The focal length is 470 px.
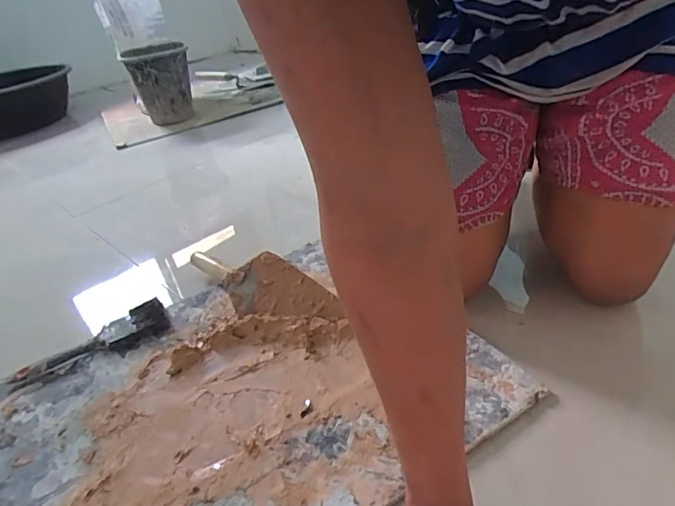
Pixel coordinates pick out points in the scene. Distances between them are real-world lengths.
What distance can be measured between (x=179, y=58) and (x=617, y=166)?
1312 mm

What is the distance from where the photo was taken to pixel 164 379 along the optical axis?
0.572 metres

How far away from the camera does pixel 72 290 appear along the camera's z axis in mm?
2077

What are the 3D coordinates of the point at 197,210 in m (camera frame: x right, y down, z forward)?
(-0.588, -0.180, 1.974)

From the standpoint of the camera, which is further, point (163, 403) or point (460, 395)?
point (163, 403)

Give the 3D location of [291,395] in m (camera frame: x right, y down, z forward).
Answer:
(-0.051, 0.158, 0.521)

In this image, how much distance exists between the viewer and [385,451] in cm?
45.2

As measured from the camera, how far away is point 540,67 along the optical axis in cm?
46.7

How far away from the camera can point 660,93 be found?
453 millimetres

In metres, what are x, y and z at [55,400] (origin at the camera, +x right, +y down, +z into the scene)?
(-0.339, 0.178, 0.569)

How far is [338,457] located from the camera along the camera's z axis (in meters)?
0.454

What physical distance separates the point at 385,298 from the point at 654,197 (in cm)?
36.6

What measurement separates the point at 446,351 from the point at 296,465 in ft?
0.749

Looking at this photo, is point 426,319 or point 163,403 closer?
point 426,319

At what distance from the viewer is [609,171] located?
0.495m

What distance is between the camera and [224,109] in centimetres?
155.1

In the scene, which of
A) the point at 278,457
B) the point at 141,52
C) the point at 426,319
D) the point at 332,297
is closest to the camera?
the point at 426,319

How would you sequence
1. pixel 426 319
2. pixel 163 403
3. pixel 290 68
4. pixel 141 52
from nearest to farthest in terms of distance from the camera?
pixel 290 68 < pixel 426 319 < pixel 163 403 < pixel 141 52

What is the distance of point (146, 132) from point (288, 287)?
43.28 inches

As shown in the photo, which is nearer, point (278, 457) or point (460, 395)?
point (460, 395)

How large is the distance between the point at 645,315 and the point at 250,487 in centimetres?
47.6

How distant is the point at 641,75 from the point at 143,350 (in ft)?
2.141

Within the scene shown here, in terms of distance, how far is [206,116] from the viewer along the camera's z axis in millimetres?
1521
